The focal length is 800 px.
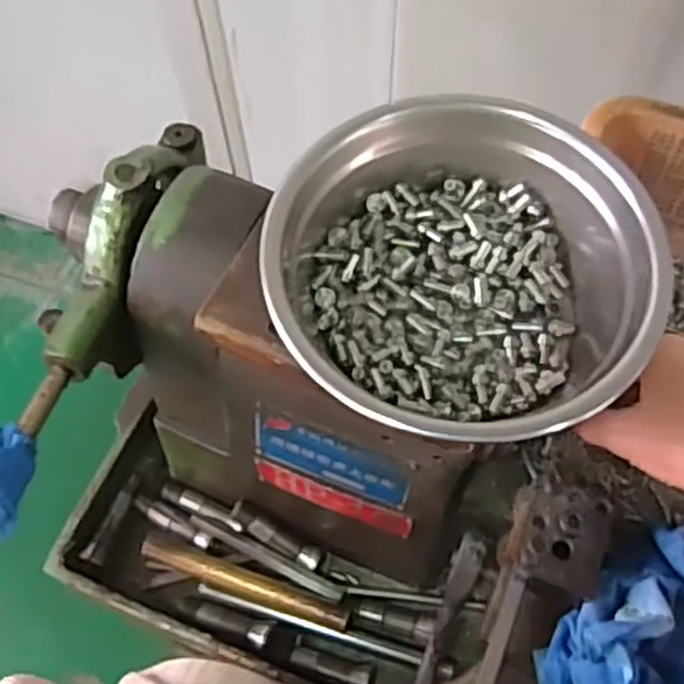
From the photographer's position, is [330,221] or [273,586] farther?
[273,586]

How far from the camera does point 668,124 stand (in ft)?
2.112

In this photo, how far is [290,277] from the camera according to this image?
361 millimetres

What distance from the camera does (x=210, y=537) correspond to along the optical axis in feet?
2.021

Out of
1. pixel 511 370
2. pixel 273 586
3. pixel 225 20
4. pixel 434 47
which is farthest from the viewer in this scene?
pixel 225 20

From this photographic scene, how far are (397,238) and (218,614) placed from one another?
34.3 centimetres

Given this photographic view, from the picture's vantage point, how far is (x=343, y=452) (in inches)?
18.24

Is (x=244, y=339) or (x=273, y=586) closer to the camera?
(x=244, y=339)

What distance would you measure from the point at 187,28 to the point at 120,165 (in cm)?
56.6

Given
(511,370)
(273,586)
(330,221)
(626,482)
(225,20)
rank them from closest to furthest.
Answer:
(511,370) → (330,221) → (626,482) → (273,586) → (225,20)

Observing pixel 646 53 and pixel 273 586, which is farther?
pixel 646 53

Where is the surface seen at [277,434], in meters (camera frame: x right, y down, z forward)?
(-0.039, 0.056, 0.480)

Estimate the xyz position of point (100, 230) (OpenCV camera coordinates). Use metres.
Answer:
(-0.133, -0.062, 0.442)

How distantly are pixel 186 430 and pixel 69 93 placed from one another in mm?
1258

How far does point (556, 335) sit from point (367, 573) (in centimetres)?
32.0

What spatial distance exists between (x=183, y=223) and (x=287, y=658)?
32.6cm

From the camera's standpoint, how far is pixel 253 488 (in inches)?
23.60

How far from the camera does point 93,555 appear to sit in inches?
24.04

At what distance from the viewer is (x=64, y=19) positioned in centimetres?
150.3

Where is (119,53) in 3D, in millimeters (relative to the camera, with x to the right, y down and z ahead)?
(-430, -559, 1545)

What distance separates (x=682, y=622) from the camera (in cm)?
37.5

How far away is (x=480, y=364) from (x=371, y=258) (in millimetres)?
73

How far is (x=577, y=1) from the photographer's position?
719 millimetres
